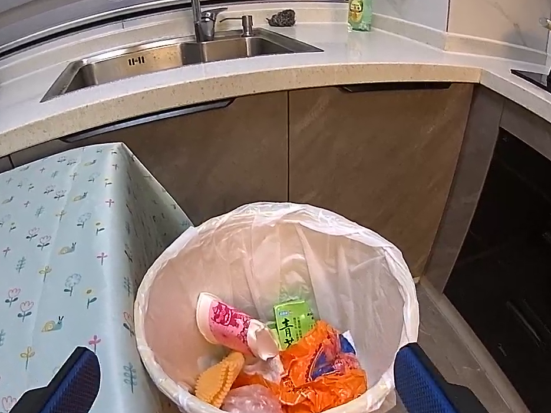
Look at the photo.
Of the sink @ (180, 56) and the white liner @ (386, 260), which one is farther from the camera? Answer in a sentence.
Of the white liner @ (386, 260) and the sink @ (180, 56), the one sitting further away is the sink.
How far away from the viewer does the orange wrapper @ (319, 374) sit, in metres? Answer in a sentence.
From where the picture was taken, the orange wrapper @ (319, 374) is about 0.349 metres away.
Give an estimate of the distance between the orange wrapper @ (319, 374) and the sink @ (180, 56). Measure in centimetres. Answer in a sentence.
In the real scene, the orange wrapper @ (319, 374) and the sink @ (180, 56) are separated by 91.9 centimetres, point to point.
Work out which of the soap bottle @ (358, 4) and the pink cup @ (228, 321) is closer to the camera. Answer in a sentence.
Measured from the camera, the closer of the soap bottle @ (358, 4) and the pink cup @ (228, 321) is the pink cup.
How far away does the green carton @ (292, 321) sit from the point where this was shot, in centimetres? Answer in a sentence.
Looking through the camera, the green carton @ (292, 321) is about 43.7 centimetres away.
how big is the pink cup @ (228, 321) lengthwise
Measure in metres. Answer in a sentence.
Based on the photo, the length of the pink cup @ (228, 321) is estimated at 0.106 metres.
